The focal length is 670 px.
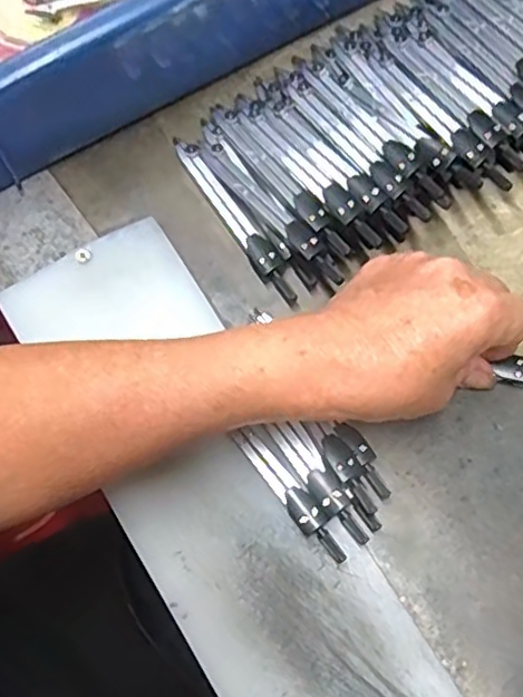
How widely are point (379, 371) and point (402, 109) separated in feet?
0.57

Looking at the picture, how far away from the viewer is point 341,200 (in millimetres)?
350

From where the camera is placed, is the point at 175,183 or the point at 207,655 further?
the point at 175,183

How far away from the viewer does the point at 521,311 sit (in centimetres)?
29.3

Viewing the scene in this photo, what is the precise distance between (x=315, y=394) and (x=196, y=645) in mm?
130

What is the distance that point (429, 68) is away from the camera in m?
0.38

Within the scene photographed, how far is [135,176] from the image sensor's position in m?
0.39

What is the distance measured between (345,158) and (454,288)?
0.379 ft

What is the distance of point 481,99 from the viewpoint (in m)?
0.37

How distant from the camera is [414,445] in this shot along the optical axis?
0.33 meters

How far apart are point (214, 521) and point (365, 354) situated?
0.11 metres

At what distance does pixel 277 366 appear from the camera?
26.5cm

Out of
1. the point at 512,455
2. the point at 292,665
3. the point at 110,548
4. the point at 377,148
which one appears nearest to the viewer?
the point at 292,665

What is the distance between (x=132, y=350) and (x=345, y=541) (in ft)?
0.43

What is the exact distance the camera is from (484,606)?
298 mm

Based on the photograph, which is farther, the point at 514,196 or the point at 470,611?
the point at 514,196

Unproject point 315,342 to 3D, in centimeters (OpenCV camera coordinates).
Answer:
(2.2, -0.1, 27.3)

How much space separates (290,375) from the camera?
0.870 feet

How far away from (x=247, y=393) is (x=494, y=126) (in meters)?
0.20

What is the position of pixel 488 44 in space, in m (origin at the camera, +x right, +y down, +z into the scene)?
(0.122, -0.158, 0.384)

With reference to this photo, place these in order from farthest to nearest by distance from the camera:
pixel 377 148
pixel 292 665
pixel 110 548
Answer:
pixel 110 548, pixel 377 148, pixel 292 665

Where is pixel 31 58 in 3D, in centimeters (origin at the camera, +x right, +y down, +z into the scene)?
(-10.0, -12.4, 32.7)

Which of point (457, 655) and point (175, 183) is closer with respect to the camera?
point (457, 655)
